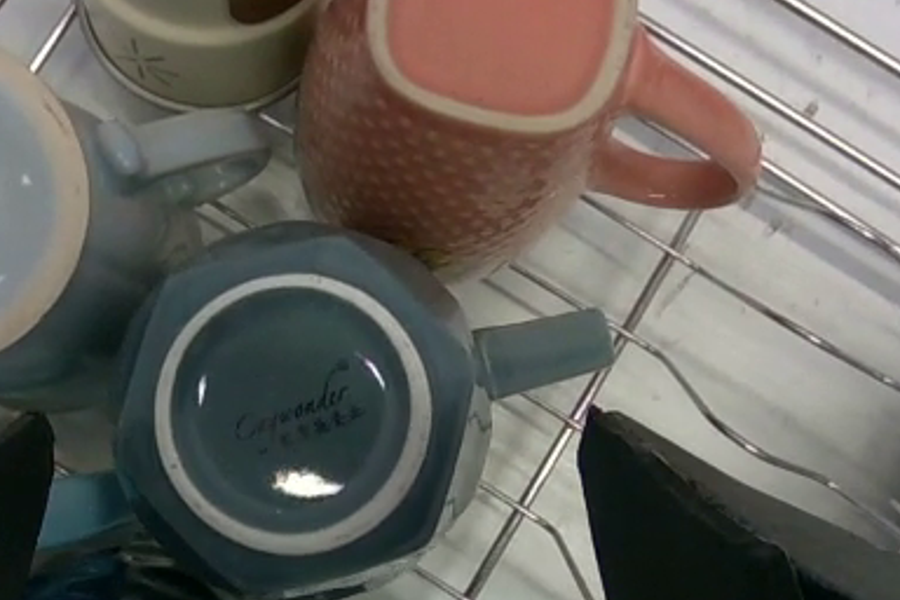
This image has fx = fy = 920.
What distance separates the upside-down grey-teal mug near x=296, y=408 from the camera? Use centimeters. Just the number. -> 15.5
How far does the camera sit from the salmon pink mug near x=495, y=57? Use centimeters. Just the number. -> 17.1
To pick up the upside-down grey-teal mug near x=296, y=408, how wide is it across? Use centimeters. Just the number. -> 7.0
